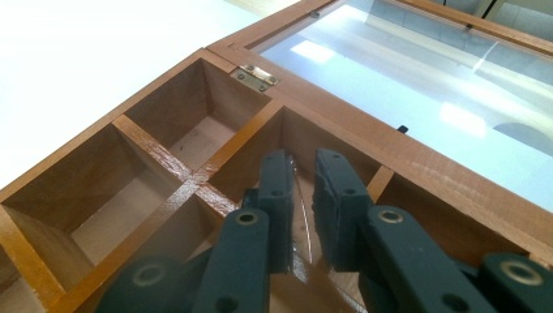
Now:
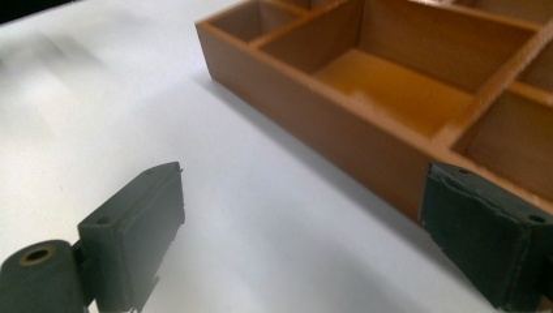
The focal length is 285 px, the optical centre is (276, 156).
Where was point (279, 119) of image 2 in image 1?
out of view
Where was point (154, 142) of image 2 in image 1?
out of view
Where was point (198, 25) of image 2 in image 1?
out of view
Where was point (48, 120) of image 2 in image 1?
out of view
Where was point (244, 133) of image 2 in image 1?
out of view
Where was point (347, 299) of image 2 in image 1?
out of view
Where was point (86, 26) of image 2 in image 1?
out of view
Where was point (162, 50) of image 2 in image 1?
out of view
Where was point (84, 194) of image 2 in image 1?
out of view
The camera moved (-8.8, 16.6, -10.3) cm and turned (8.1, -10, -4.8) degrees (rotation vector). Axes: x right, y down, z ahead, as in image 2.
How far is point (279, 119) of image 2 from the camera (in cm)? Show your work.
Same point in image 1: out of view, so can't triangulate
Estimated depth: about 20.2 cm
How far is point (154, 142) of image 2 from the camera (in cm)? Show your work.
Same point in image 1: out of view, so can't triangulate
Estimated depth: about 21.2 cm
